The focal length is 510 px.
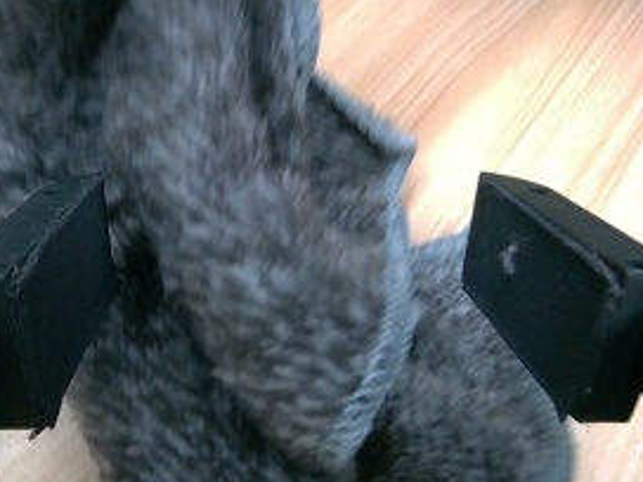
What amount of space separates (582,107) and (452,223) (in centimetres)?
6.1

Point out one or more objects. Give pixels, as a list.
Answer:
- fur (256, 235)

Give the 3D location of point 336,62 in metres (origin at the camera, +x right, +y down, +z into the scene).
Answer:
(0.004, -0.054, 0.154)

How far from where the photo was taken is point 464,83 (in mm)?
159

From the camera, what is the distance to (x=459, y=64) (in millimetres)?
162

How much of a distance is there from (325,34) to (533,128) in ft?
0.222

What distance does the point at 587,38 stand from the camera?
0.575 feet

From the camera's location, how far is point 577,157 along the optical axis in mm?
154

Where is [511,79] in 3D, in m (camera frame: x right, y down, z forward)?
(0.058, -0.050, 0.163)

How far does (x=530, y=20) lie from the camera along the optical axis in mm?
175

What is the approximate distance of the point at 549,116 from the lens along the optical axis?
15.9cm

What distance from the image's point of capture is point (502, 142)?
0.152 metres

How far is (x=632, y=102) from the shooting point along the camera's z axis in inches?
6.54
